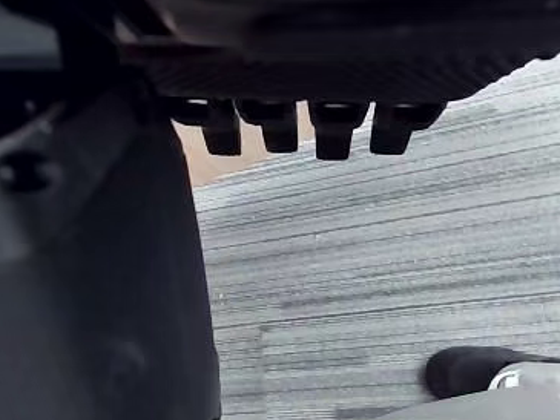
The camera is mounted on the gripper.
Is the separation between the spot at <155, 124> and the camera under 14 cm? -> Yep
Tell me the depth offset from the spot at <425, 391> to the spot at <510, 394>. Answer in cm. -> -43.5
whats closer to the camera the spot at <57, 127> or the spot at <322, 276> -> spot at <57, 127>
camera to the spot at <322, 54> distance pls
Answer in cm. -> 6.0
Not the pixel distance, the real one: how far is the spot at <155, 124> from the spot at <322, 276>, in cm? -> 58.2
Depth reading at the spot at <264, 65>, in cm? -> 6.4
